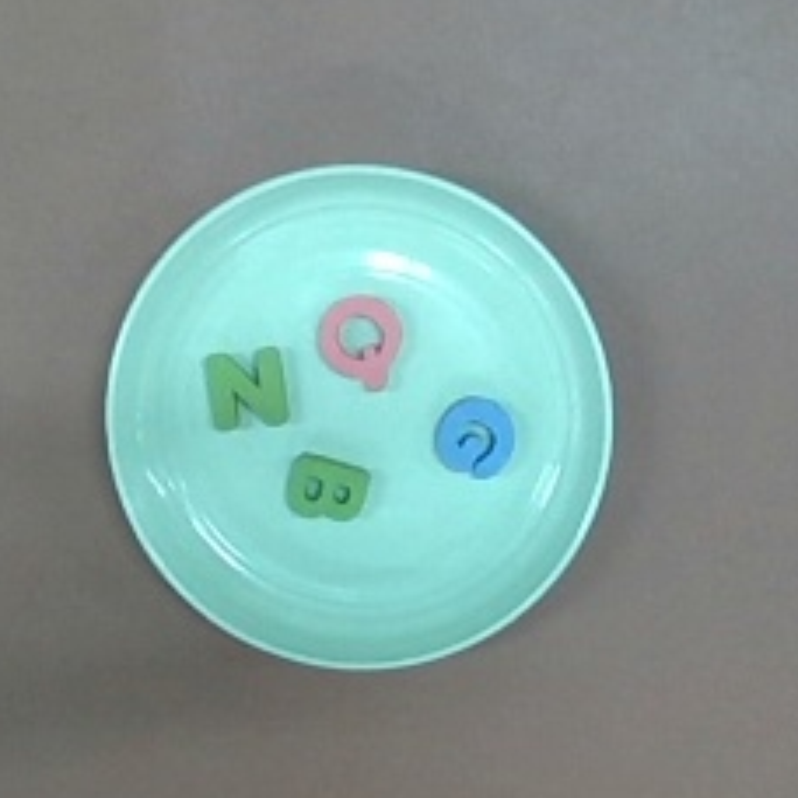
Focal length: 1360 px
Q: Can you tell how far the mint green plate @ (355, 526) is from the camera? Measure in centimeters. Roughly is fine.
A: Roughly 56 centimeters.
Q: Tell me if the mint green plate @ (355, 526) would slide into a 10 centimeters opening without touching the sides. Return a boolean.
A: False
